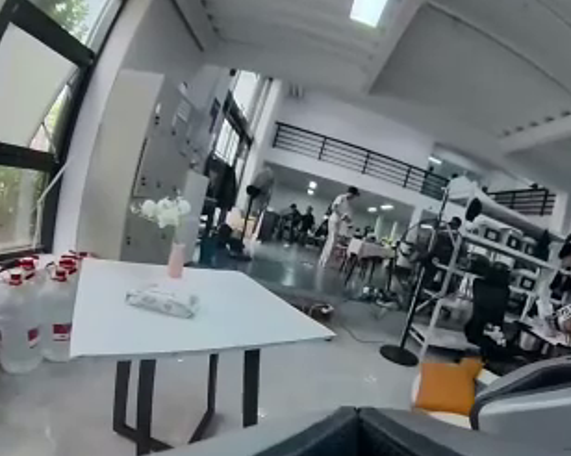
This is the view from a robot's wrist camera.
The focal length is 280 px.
Give me the range from the camera to the spot at pixel (321,358).
2.23 m

How far is the spot at pixel (516,84) away from the spot at pixel (178,149)?
3.15 m

I'd like to know which is nearer the camera: the spot at pixel (516,84) or the spot at pixel (332,323).
the spot at pixel (516,84)

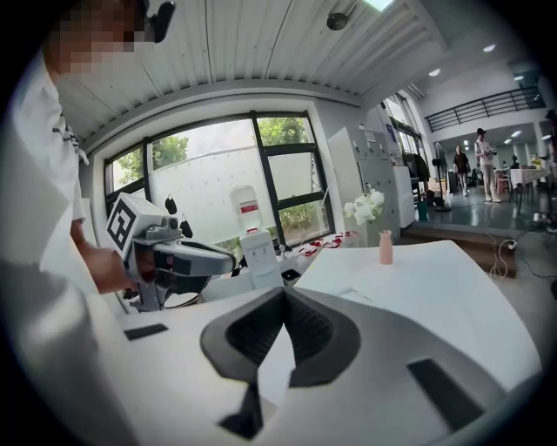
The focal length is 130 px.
Give me the range from the camera to the spot at pixel (302,269).
1.41 m

How far is the spot at pixel (291,257) away from the spot at pixel (365,191)?
1.25 m

I'd like to know which is nearer the camera: the spot at pixel (305,237) or the spot at pixel (365,191).
the spot at pixel (365,191)

